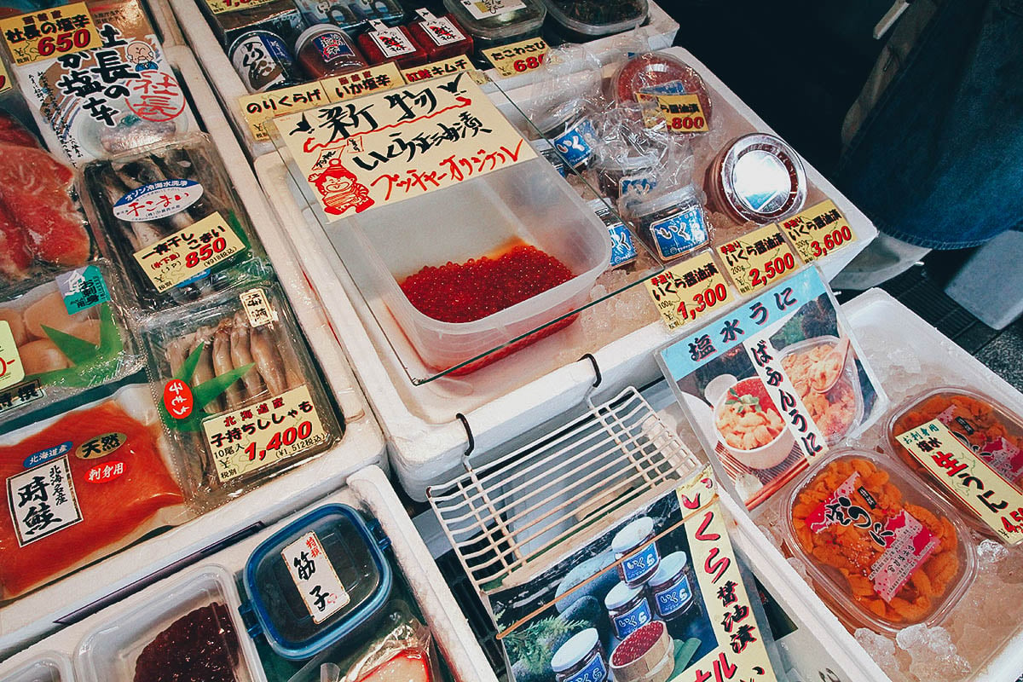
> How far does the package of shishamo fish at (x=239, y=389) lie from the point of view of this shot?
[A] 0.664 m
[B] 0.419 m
A
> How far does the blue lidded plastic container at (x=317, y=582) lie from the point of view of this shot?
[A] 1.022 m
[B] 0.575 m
B
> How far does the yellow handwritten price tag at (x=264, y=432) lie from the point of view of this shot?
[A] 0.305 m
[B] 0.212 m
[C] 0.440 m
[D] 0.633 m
D
